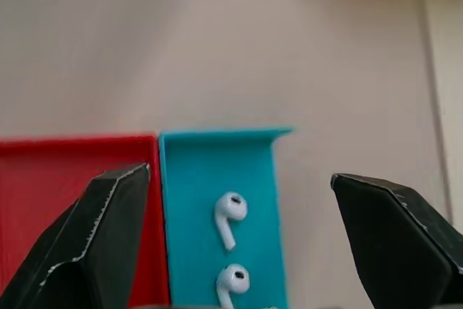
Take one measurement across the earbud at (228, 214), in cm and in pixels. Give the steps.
True size: about 2.2 cm
Edge pixels: (221, 235), (237, 193)
Size in the image = sqrt((237 - 221)^2 + (235 - 193)^2) = 45 px
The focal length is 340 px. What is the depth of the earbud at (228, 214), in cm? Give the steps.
Distance = focal length * true size / size in the image = 340 * 2.2 / 45 = 16.6 cm
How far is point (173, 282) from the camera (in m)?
0.156
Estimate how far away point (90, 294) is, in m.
0.061
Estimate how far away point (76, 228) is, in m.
0.064
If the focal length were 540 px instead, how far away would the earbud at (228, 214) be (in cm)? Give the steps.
Distance = focal length * true size / size in the image = 540 * 2.2 / 45 = 26.4 cm
